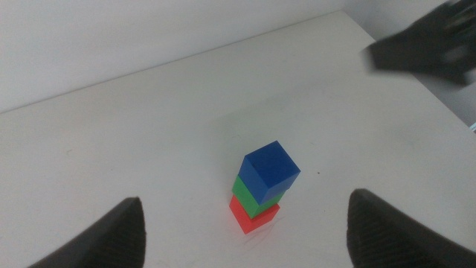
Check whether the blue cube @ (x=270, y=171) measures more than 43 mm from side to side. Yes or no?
yes
